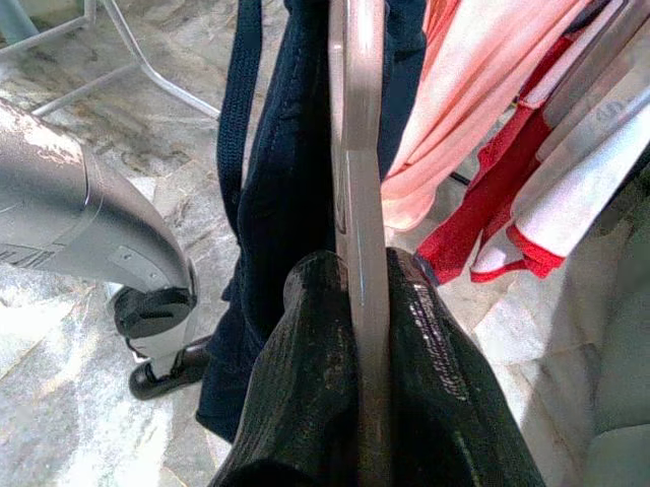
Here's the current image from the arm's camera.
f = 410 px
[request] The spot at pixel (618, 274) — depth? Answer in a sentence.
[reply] The estimated depth of the spot at pixel (618, 274) from the camera is 92.4 cm.
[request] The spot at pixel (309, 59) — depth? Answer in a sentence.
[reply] The estimated depth of the spot at pixel (309, 59) from the camera is 10.5 cm.
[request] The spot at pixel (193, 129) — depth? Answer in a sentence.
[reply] The estimated depth of the spot at pixel (193, 129) from the camera is 101.9 cm.
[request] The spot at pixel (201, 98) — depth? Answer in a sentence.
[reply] The estimated depth of the spot at pixel (201, 98) from the camera is 108.0 cm.
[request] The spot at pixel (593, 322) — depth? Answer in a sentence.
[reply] The estimated depth of the spot at pixel (593, 322) from the camera is 85.7 cm.
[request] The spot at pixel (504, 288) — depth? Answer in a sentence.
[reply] The estimated depth of the spot at pixel (504, 288) from the camera is 87.7 cm.
